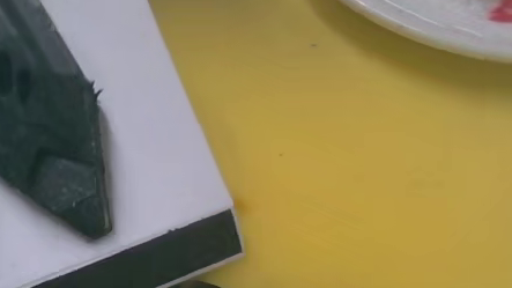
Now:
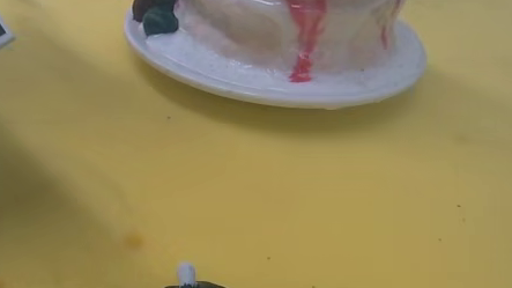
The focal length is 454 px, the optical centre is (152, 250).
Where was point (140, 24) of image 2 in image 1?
out of view
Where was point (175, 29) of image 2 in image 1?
out of view
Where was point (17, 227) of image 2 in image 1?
hidden
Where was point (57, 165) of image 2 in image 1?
hidden
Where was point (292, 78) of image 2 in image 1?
[496, 14]
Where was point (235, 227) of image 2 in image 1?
[356, 210]
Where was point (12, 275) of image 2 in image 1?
hidden
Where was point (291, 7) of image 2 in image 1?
out of view
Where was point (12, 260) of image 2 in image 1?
hidden
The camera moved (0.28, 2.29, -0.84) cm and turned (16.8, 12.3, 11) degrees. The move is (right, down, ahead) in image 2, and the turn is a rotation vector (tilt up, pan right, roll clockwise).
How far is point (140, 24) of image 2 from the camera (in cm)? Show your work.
Match in image 1: out of view, so can't triangulate
Estimated depth ≈ 18.4 cm
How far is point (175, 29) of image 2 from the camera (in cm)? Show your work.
Match in image 1: out of view, so can't triangulate
Estimated depth ≈ 17.4 cm
